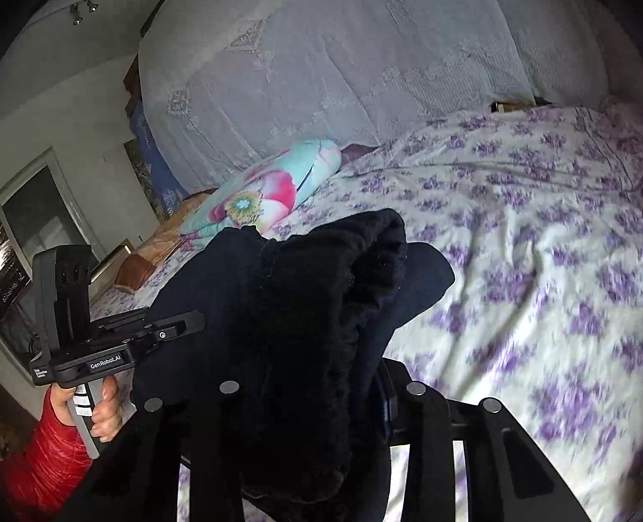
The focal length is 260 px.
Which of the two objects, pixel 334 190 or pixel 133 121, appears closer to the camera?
pixel 334 190

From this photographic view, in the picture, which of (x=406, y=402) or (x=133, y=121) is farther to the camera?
(x=133, y=121)

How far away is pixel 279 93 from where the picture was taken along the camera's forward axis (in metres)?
0.705

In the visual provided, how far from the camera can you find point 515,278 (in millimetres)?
226

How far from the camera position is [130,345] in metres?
0.140

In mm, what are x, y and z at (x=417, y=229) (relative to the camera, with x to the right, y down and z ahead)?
(148, -50, 382)

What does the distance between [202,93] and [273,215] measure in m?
0.696

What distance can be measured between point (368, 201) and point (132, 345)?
501 mm

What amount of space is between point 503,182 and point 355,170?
1.326 ft

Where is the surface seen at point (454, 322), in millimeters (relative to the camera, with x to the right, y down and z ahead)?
(130, 59, 225)

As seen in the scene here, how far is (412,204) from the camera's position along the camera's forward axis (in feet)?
1.521

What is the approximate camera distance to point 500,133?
1.276 feet

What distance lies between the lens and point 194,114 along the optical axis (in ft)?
2.818

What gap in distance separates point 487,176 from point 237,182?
2.220 feet

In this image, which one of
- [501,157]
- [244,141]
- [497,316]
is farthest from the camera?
[244,141]

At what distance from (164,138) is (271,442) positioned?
4.475ft

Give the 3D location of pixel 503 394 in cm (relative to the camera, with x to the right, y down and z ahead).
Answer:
(14.2, 10.2, 14.5)

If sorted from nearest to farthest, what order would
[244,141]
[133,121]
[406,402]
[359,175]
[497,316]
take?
1. [406,402]
2. [497,316]
3. [359,175]
4. [244,141]
5. [133,121]

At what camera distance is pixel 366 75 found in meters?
0.553

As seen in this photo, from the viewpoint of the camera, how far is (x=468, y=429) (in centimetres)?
5.9

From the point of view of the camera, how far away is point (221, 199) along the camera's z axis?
650 mm

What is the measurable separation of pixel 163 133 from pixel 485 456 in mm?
1407

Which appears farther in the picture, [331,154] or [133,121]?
[133,121]
